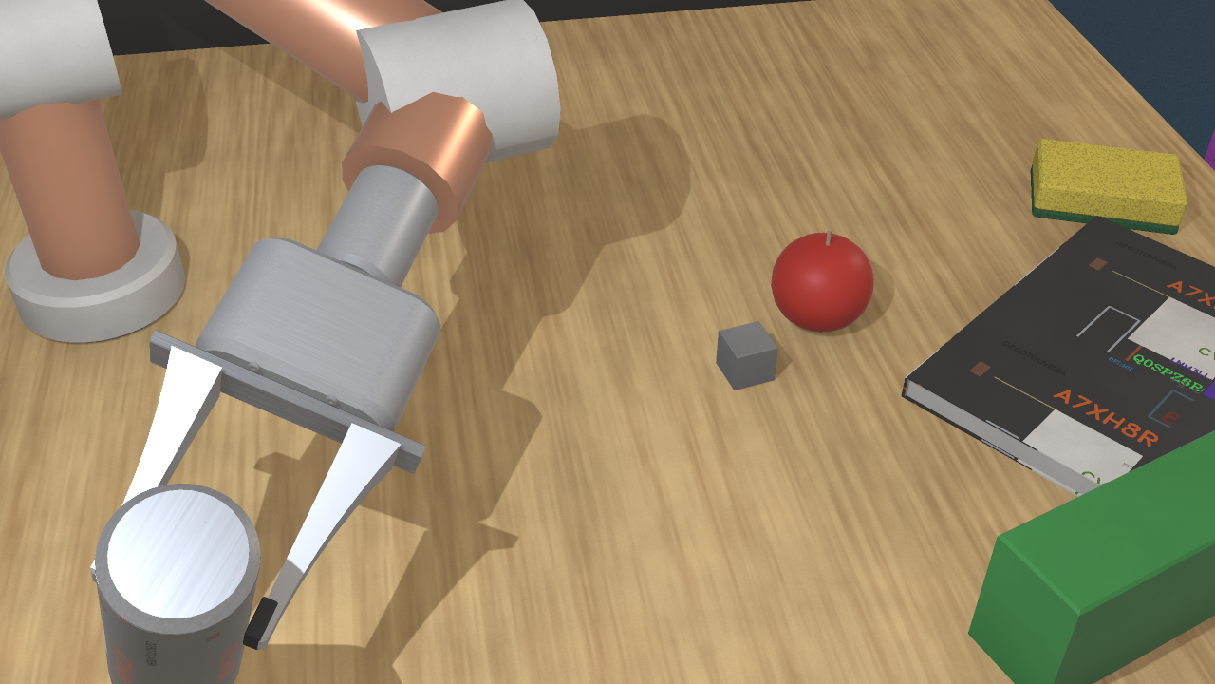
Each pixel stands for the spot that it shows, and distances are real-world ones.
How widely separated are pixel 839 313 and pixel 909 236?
0.453 ft

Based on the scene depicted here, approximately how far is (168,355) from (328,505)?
0.305 ft

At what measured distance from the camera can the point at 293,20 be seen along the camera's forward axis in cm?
62.5

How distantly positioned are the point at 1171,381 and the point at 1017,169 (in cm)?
24.6

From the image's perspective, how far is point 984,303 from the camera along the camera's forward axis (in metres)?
0.815

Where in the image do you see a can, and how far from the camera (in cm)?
(177, 586), 42.6 cm

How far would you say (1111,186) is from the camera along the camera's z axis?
2.844 feet

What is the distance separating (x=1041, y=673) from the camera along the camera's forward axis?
1.893ft

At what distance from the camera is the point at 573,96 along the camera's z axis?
1.009 metres

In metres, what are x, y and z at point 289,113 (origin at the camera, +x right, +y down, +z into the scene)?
(-0.243, -0.175, 0.988)

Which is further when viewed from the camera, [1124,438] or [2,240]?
[2,240]

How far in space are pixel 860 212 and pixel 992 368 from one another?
0.610 ft

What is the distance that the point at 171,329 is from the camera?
79.2cm

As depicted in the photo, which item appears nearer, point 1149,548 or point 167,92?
point 1149,548

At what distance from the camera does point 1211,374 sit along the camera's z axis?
2.429 ft

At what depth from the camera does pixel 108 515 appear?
26.64 inches

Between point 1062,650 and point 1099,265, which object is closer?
point 1062,650

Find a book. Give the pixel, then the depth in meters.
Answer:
(1084, 360), 0.749 meters

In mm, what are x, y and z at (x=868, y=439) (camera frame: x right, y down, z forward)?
(146, 54, 722)
